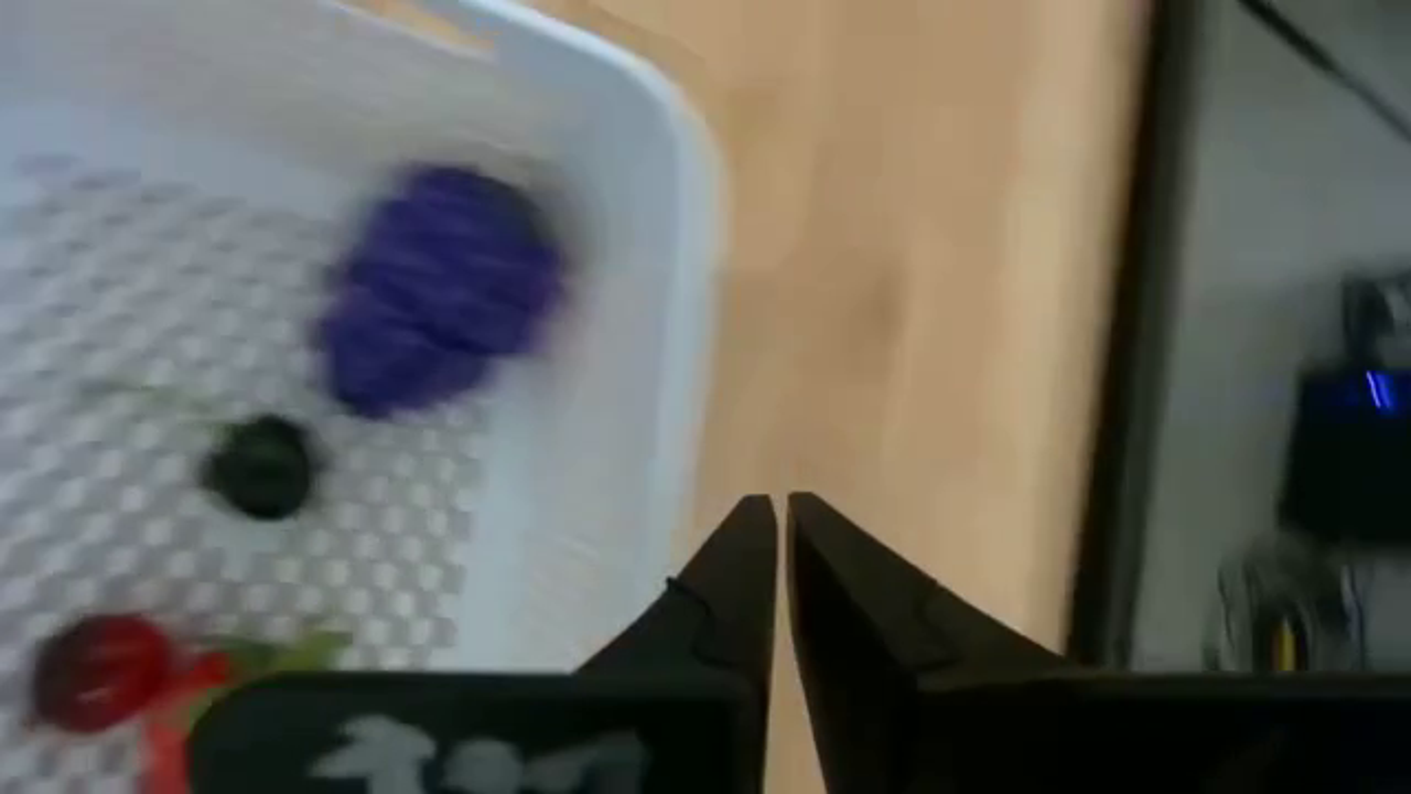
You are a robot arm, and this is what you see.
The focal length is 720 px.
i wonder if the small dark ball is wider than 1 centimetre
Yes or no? yes
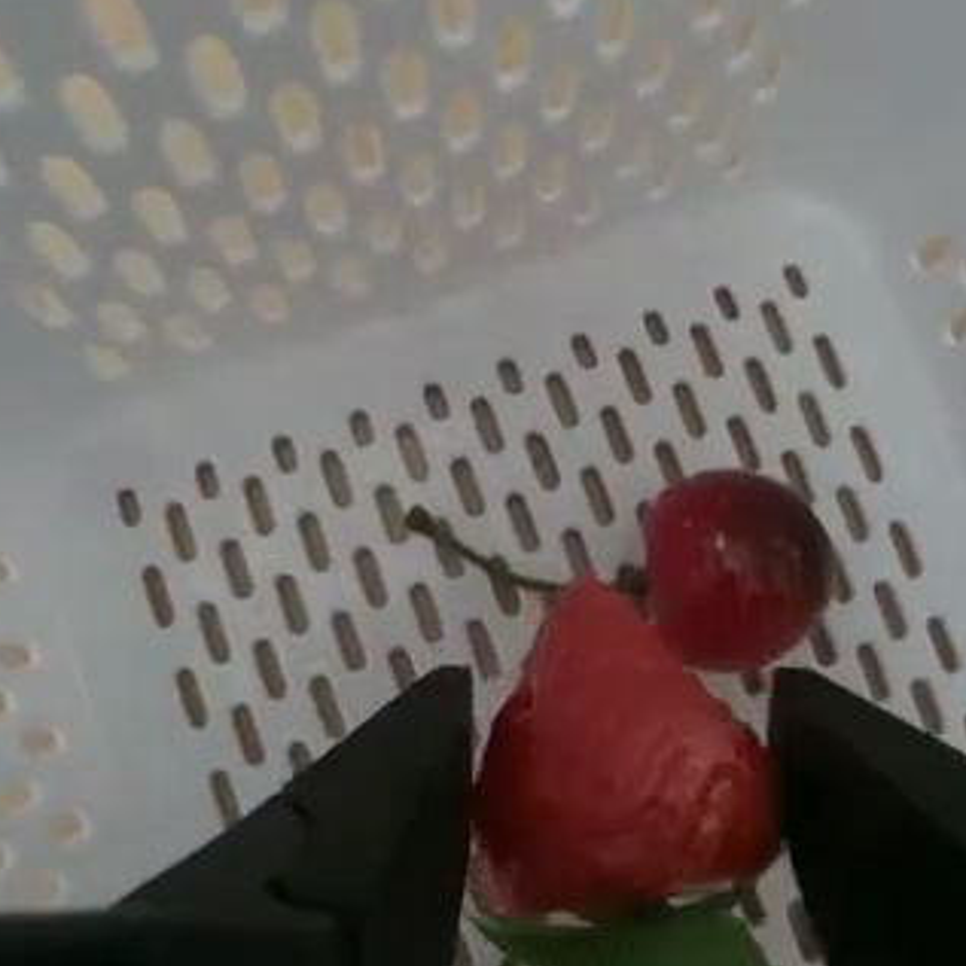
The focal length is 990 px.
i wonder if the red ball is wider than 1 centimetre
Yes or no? yes
